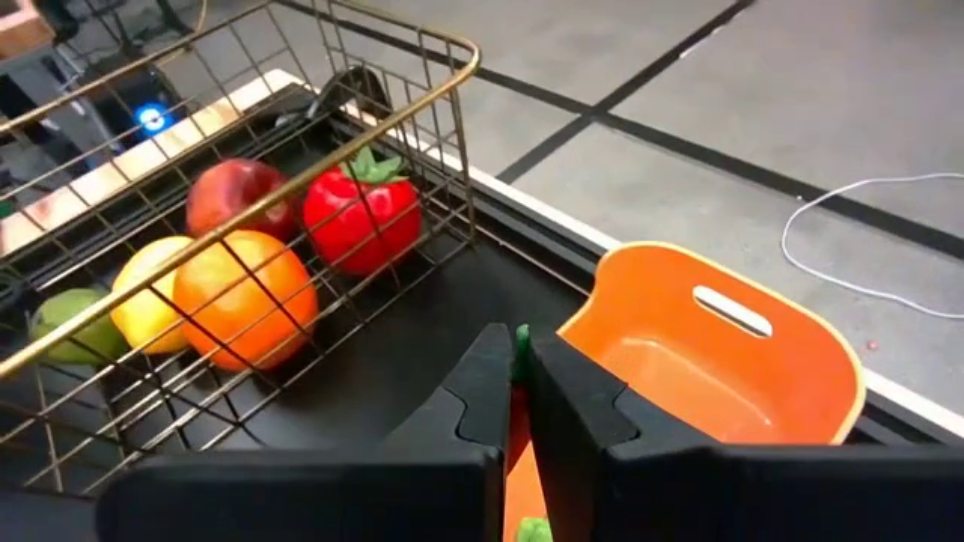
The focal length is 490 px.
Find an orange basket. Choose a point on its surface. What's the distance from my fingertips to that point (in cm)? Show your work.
Where the fingertips would meet: at (526, 350), depth ~ 10.9 cm
Orange basket: at (717, 348), depth ~ 21.3 cm
Ahead = object depth - fingertip depth = 21.3 - 10.9 = 10.4 cm
Right of the fingertips ~ 9.4 cm
Down from the fingertips ~ 1.7 cm
Total distance = sqrt(ahead**2 + right**2 + down**2) = sqrt(10.4**2 + 9.4**2 + 1.7**2) = 14.1 cm
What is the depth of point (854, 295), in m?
1.130
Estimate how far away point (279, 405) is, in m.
0.267
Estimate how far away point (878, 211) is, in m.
1.277
